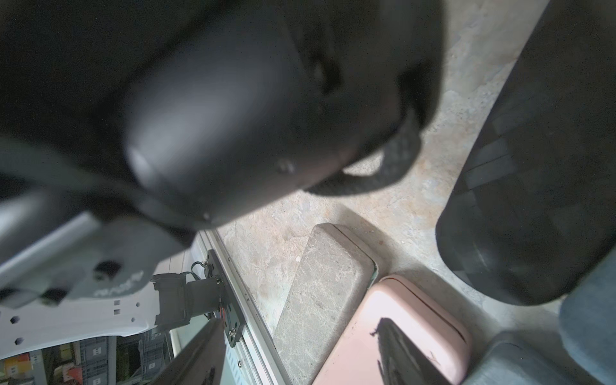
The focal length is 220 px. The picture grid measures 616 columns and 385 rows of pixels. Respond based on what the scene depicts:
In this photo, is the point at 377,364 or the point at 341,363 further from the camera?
the point at 341,363

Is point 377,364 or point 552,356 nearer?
point 552,356

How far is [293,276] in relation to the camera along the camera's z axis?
0.291 meters

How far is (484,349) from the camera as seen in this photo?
0.131m

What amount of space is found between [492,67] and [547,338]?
0.496 ft

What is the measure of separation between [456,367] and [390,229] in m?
0.093

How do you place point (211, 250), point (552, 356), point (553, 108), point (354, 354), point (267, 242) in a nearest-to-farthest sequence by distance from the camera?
1. point (553, 108)
2. point (552, 356)
3. point (354, 354)
4. point (267, 242)
5. point (211, 250)

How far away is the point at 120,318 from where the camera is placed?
31.0 centimetres

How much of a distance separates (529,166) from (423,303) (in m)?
0.098

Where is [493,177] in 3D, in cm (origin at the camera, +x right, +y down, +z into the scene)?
(10.1, -1.2, 11.2)

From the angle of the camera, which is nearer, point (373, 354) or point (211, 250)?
point (373, 354)

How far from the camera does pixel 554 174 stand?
0.094m

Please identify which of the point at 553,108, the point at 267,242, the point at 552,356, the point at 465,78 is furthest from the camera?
the point at 267,242

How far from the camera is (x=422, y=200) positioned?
0.169 metres

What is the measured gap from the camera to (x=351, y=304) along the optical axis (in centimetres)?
17.6

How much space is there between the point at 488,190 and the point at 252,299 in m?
0.354

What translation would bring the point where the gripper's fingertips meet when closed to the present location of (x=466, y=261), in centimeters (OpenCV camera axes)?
(9.4, -2.0, 2.6)

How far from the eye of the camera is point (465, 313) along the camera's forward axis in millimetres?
145

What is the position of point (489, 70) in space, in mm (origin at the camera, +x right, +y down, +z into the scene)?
(124, -80, 140)

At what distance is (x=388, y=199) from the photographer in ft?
0.626

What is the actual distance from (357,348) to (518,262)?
122 mm

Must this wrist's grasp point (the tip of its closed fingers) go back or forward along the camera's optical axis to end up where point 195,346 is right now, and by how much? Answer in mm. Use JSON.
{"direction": "back", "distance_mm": 24}

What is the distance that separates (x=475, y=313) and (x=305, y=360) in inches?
6.15

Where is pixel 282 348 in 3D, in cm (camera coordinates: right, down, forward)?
(-1.9, 15.9, 25.1)

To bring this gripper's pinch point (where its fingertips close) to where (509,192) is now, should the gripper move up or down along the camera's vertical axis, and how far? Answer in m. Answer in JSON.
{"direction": "up", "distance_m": 0.055}

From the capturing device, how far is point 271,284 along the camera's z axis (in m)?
0.332

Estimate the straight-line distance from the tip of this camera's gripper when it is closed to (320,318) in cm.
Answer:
11.7
